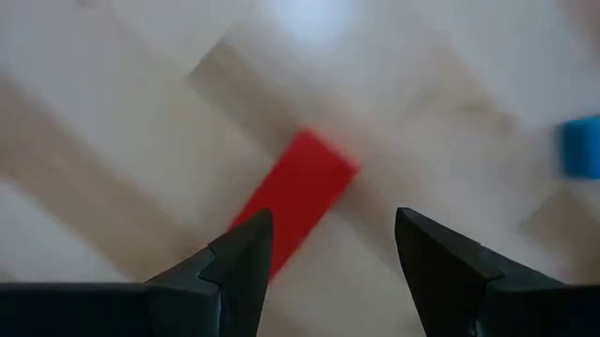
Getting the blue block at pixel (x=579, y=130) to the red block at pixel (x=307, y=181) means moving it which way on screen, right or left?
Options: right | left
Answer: left
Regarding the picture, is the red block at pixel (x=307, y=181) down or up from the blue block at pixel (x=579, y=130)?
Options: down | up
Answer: down
